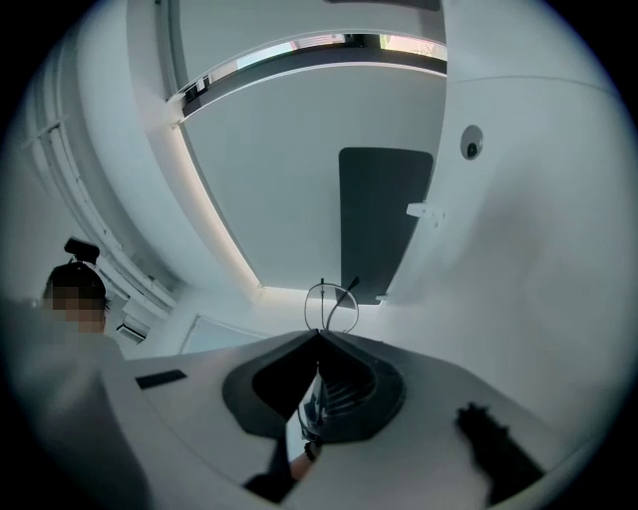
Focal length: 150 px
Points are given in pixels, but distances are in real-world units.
Q1. Report the point-to-point distance between point [287, 276] and point [366, 287]. Answer in a sentence.
A1. The straight-line distance between point [287, 276] and point [366, 287] is 23.1 inches.

Q2. Which sits further from the lens, point [366, 287] or point [256, 285]? Answer in a sentence.
A2. Of point [256, 285] and point [366, 287], the camera is farther from point [256, 285].

Q3. Which of point [287, 276] or point [386, 145] is the shorter distance from the camera? Answer in a sentence.
A3. Out of point [287, 276] and point [386, 145], closest to the camera is point [386, 145].

Q4. Roughly how much farther back than point [230, 201] is point [211, 325]? Answer in a sentence.
A4. Seen from the camera, point [211, 325] lies further off than point [230, 201] by about 19.1 inches.

Q5. distance from camera to point [245, 151]? Answer in a sentence.
A5. From the lens, point [245, 151] is about 18.8 inches away.

